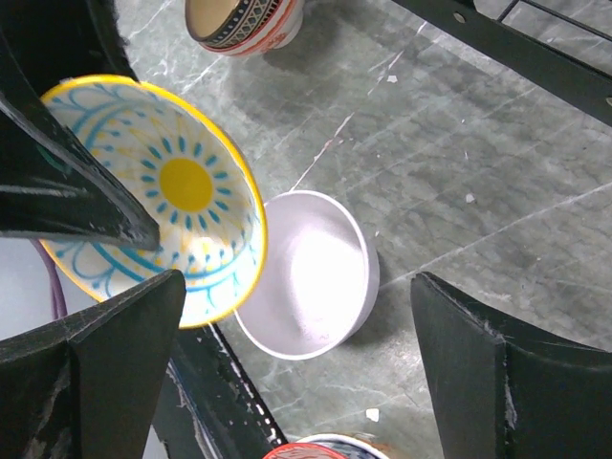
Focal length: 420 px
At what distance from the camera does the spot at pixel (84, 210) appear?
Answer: 0.187 m
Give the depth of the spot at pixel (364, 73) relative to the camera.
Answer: 0.328 m
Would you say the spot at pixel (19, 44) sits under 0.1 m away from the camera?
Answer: no
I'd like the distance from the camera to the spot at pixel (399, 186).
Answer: 0.298 m
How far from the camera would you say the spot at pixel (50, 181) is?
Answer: 0.181 m
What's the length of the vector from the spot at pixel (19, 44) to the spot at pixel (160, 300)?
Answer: 0.142 m
